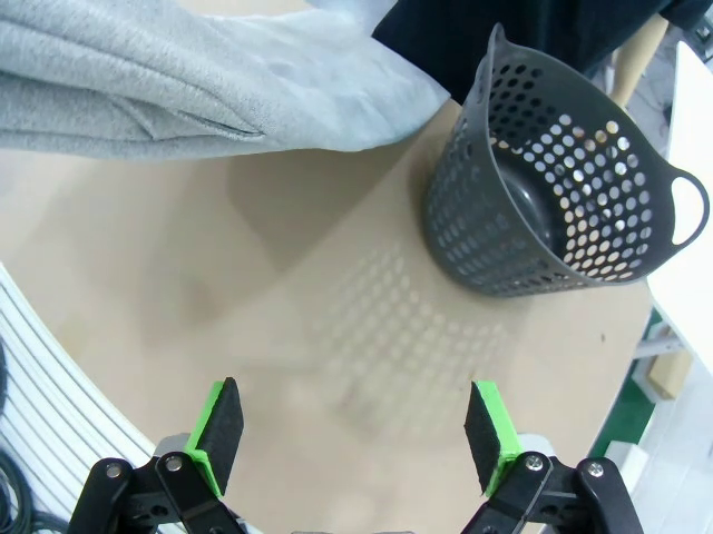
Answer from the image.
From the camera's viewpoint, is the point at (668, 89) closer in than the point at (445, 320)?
no

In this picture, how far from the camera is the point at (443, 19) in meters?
approx. 0.454 meters

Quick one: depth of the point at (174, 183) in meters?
approx. 0.434 meters

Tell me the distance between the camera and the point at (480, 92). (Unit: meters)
approx. 0.285 meters

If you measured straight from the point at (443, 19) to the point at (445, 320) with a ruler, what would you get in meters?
approx. 0.393 meters

